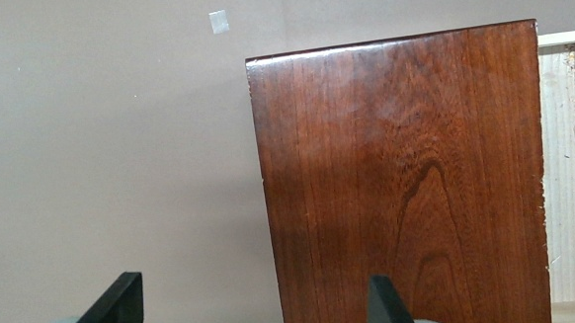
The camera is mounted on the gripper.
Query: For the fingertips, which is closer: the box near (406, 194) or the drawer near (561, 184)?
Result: The nearer one: the box.
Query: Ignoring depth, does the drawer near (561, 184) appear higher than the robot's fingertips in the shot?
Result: Yes.
